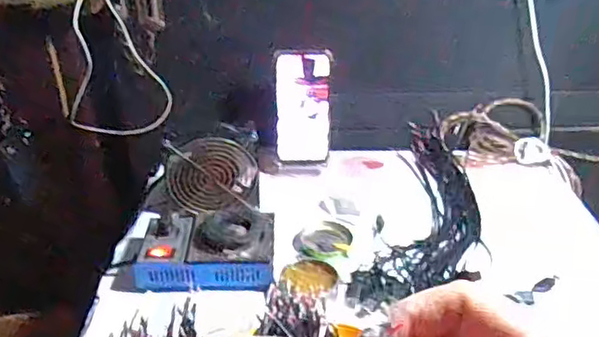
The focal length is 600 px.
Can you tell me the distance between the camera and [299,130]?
837 mm

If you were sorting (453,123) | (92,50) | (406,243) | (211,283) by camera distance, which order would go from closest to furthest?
(211,283) → (406,243) → (92,50) → (453,123)

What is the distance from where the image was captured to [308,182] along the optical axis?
33.31 inches

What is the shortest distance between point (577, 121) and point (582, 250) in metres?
0.318

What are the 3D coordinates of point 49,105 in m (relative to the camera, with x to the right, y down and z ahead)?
(-0.386, -0.098, 0.921)

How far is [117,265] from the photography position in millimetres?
683

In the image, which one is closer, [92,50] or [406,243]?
[406,243]

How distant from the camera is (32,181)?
38.01 inches

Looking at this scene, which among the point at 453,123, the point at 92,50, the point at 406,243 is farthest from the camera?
the point at 453,123

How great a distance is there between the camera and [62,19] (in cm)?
83.3

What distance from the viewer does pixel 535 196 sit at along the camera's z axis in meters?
0.816

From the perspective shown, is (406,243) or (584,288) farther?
(406,243)

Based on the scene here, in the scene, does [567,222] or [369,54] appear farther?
[369,54]

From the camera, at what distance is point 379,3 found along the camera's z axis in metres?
0.886

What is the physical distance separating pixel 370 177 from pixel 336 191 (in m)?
0.067

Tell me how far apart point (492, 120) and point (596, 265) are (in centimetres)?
28.6

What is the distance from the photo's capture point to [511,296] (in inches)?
25.00

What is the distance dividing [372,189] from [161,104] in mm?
340

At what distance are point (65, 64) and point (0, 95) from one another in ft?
0.336

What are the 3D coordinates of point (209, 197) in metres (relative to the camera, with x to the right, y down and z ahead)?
(-0.118, 0.038, 0.775)

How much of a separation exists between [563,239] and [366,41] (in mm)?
399

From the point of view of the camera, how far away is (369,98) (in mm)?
929

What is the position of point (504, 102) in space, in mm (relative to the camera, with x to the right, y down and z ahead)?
(305, -99, 886)
